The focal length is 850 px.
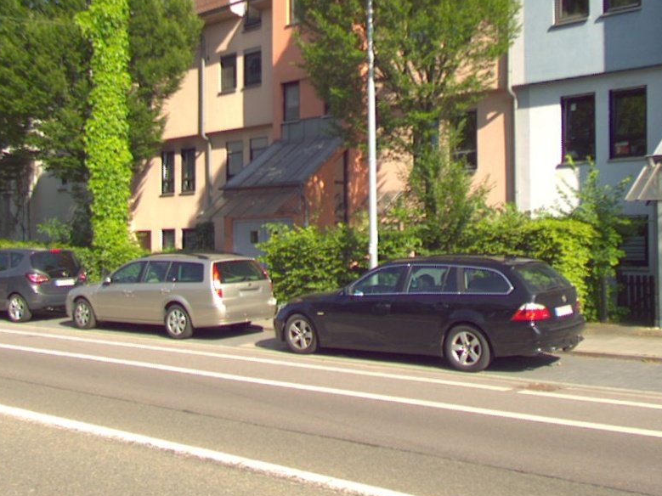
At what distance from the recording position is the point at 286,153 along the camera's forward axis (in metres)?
23.5

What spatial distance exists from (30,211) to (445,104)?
23.3 meters

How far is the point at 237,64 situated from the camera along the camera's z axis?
1035 inches

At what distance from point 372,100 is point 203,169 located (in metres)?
12.7

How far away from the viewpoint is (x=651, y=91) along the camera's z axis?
18071 millimetres

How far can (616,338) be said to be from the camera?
47.3 feet

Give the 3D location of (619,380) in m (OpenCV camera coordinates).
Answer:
(3.61, 1.62, 10.93)

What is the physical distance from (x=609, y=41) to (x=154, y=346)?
450 inches

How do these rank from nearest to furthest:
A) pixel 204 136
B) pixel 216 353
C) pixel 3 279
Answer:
pixel 216 353 < pixel 3 279 < pixel 204 136

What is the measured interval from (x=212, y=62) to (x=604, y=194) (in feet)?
44.9

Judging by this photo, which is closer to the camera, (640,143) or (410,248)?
(410,248)

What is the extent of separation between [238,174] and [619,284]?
44.6 feet

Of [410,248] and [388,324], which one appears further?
[410,248]

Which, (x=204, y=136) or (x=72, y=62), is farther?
(x=204, y=136)

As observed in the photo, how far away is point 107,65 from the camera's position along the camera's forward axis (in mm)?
22203

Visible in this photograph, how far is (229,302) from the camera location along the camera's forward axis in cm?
1476

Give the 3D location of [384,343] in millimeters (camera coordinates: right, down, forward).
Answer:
(740, 1314, 12090)

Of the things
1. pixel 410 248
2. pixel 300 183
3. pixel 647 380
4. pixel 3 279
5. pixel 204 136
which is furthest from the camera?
pixel 204 136

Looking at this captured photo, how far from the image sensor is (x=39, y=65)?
21.6 metres

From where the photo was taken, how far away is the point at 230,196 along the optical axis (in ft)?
74.4

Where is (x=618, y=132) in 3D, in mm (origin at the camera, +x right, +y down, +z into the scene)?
(6259, -2461, 18835)

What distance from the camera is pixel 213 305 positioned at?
14.5 metres

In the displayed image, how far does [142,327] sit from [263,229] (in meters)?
4.24
